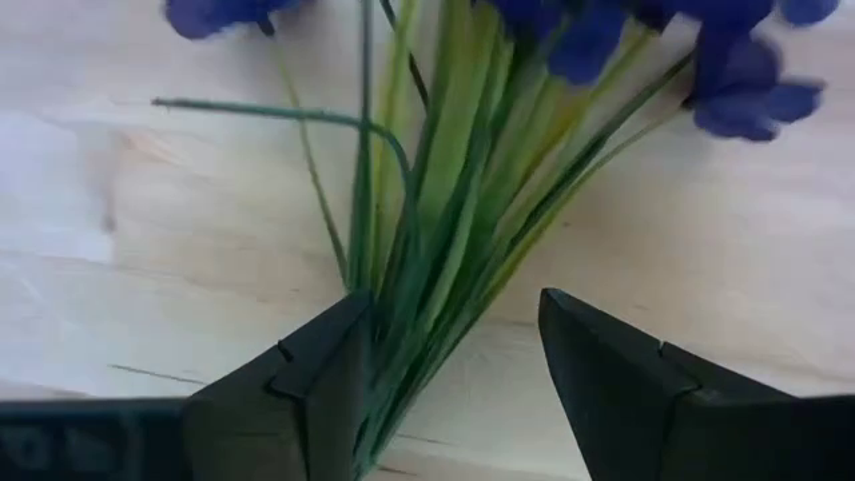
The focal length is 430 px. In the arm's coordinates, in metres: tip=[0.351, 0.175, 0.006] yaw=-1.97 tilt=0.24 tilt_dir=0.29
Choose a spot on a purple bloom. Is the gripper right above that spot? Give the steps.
Purple bloom: pixel (743, 100)
Where the gripper would land: (468, 303)
Error right in the image ≈ 0.058 m
Error up in the image ≈ 0.050 m
Image right, in the arm's axes = (cos(yaw), sin(yaw)) = (cos(-1.97), sin(-1.97)) = (-0.389, -0.921)
Image up, in the arm's axes = (-sin(yaw), cos(yaw)) = (0.921, -0.389)
Move = error right × image right + error up × image up = 0.058 × (-0.389, -0.921) + 0.050 × (0.921, -0.389) = (0.023, -0.073) m
Target = tip + move = (0.351, 0.175) + (0.023, -0.073) = (0.374, 0.102) m
Length of the move = √(0.023² + (-0.073)²) = 0.077 m
Lined up (within 0.02 m)? 0.077 ≥ 0.02, so no
